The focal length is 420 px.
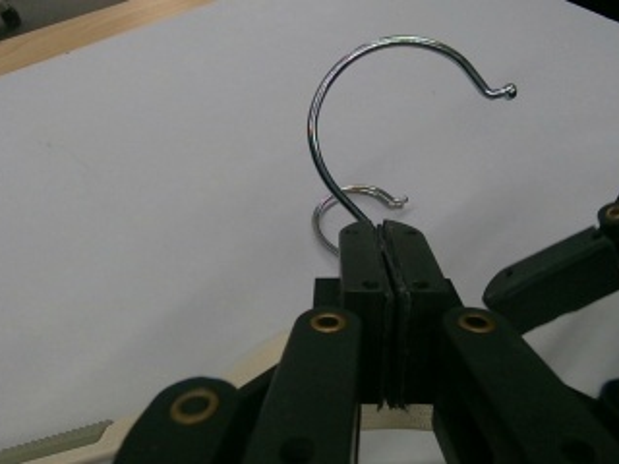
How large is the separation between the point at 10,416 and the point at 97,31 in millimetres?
345

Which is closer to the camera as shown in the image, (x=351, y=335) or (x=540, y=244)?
(x=351, y=335)

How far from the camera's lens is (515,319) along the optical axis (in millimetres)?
133

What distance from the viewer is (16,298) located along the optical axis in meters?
0.21

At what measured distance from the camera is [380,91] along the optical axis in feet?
1.00

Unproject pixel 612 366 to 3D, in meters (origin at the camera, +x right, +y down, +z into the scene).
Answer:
(0.138, 0.061, 0.181)

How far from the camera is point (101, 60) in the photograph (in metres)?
0.33

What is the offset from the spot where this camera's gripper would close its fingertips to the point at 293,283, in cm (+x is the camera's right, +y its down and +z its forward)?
(-2.5, 1.8, 10.1)

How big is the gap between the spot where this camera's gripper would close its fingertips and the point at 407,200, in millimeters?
137

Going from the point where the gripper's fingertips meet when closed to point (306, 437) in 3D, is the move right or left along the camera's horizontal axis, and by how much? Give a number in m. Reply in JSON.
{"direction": "left", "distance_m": 0.017}

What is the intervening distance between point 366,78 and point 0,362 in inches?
10.95

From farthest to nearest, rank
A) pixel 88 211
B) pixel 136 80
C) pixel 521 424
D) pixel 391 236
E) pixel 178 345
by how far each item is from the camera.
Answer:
pixel 136 80 > pixel 88 211 > pixel 178 345 > pixel 391 236 > pixel 521 424

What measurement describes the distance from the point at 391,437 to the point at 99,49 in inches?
13.84

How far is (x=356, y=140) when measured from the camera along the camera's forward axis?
0.902 feet

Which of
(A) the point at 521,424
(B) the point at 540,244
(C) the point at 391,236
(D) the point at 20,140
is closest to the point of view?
(A) the point at 521,424

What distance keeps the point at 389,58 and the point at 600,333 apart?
0.802ft

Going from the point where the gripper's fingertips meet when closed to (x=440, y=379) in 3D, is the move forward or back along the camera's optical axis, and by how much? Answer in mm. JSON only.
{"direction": "back", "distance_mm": 37}

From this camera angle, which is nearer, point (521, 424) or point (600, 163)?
point (521, 424)

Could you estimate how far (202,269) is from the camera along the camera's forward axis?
0.721 feet

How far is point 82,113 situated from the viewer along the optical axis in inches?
11.68

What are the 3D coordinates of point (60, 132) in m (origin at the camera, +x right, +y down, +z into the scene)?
(-0.163, -0.066, 0.286)

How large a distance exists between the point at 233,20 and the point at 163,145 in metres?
0.16

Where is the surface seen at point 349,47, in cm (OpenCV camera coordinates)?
(3.3, -15.0, 33.9)

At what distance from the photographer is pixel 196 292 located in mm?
212

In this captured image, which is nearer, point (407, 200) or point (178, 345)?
point (178, 345)

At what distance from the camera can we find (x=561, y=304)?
0.13m

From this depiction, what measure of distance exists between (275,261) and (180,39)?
23.3 centimetres
